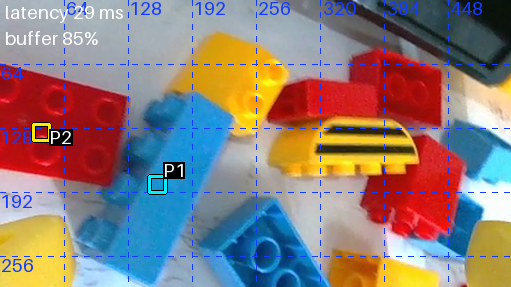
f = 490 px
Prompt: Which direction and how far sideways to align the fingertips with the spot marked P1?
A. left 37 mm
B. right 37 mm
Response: A

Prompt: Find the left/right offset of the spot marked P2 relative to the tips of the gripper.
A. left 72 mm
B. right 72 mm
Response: A

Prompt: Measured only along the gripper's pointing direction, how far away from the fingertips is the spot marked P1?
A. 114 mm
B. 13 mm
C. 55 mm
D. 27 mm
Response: C

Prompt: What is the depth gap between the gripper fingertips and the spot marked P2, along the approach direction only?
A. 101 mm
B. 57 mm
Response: B

